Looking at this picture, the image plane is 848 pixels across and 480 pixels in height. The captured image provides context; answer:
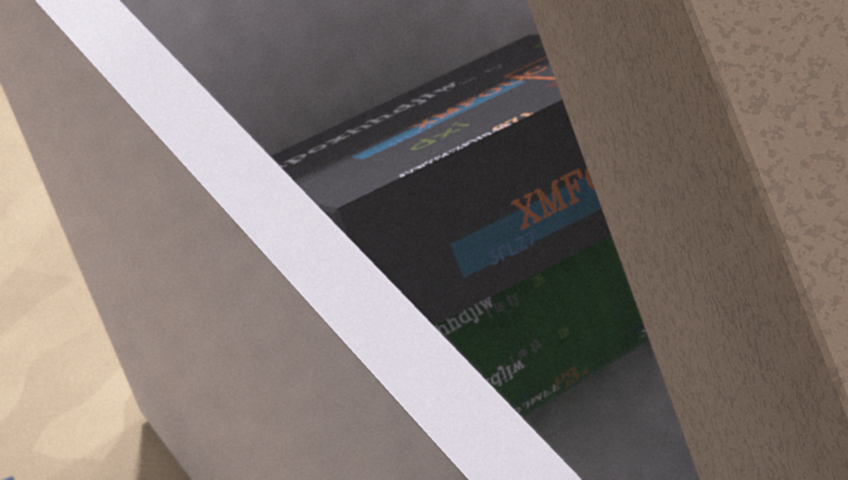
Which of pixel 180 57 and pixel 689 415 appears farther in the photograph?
pixel 180 57

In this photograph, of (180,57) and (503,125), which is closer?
(503,125)

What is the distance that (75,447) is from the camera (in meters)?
0.54

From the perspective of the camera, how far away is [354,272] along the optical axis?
0.31 meters

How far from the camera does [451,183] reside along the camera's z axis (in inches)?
15.85

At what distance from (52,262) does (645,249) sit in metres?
0.28

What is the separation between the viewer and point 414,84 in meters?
0.51

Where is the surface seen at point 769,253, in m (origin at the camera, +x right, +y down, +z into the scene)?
(0.043, 0.002, 0.267)

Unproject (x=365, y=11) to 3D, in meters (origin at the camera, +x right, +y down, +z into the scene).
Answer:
(-0.014, -0.053, 0.493)

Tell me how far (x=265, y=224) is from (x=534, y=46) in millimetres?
163

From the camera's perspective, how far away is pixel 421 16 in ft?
1.65

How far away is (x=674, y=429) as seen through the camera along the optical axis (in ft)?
1.63

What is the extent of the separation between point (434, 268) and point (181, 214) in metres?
0.06

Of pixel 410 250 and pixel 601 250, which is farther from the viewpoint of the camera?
pixel 601 250

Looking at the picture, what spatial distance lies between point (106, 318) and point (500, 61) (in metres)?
0.11

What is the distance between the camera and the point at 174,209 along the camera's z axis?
363 mm

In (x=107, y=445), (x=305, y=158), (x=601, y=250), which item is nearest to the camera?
(x=305, y=158)

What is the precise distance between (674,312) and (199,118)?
0.271 ft

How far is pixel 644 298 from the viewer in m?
0.35

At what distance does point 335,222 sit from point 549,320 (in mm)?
95

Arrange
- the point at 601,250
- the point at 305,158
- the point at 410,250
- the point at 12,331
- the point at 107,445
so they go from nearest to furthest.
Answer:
the point at 410,250 → the point at 305,158 → the point at 601,250 → the point at 107,445 → the point at 12,331

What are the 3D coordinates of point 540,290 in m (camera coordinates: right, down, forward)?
(0.026, 0.011, 0.477)

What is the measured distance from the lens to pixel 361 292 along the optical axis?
0.31 m
